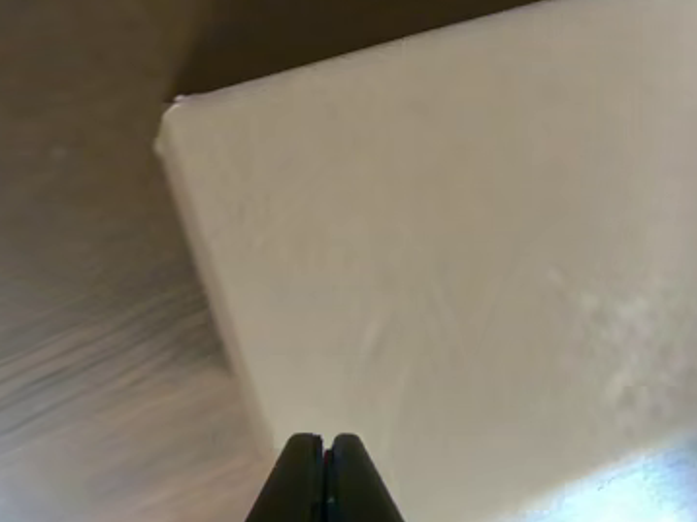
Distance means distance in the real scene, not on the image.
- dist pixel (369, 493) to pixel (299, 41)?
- About 22.2 centimetres.
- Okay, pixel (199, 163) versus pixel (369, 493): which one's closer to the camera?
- Pixel (369, 493).
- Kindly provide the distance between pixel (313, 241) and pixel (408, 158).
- About 3.5 centimetres.
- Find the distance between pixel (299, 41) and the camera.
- About 26.0 centimetres.
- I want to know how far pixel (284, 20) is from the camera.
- About 25.6 centimetres.
